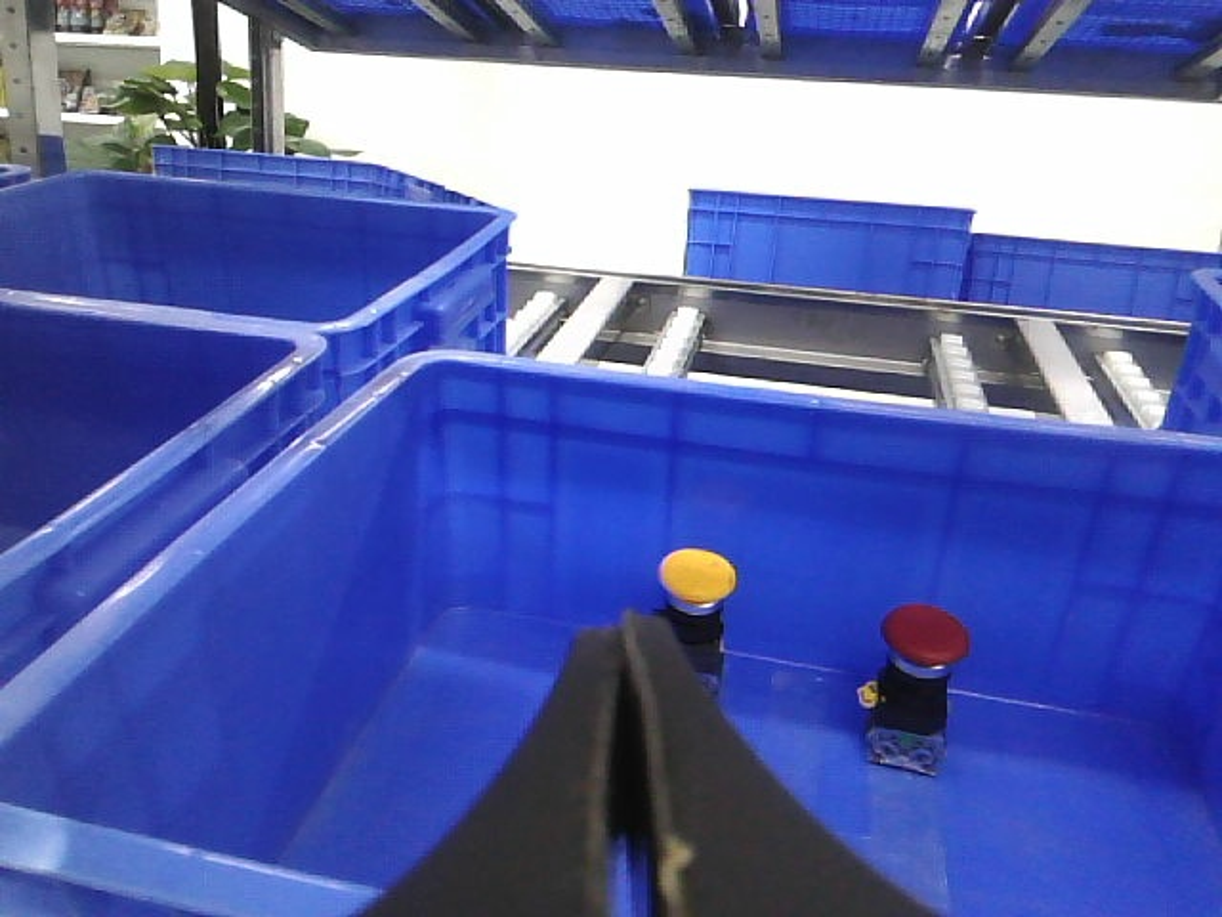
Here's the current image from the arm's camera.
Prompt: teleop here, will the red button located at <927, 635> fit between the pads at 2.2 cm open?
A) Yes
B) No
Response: B

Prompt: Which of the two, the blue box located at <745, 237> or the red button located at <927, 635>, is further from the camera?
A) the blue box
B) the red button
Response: A

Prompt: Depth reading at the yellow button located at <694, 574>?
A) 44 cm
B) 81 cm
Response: A

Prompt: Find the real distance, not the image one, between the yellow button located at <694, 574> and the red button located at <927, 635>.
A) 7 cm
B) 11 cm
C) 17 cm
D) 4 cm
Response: B

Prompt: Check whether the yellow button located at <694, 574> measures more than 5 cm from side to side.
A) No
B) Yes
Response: A

